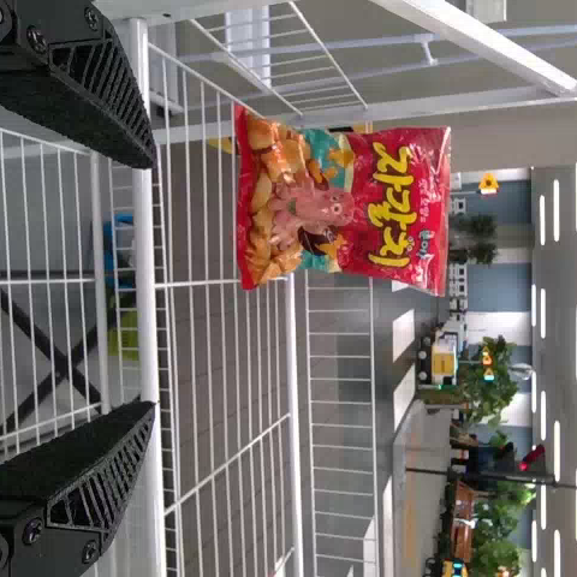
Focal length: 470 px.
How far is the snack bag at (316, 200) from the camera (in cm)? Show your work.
True span: about 21.5 cm
Edges: (238, 198), (447, 204)
Span in the image = sqrt((447 - 238)^2 + (204 - 198)^2) = 209 px
Depth = focal length * true span / span in the image = 470 * 21.5 / 209 = 48.3 cm
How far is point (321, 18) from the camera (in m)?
1.57
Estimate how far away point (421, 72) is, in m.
1.49
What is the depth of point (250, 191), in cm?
43.8
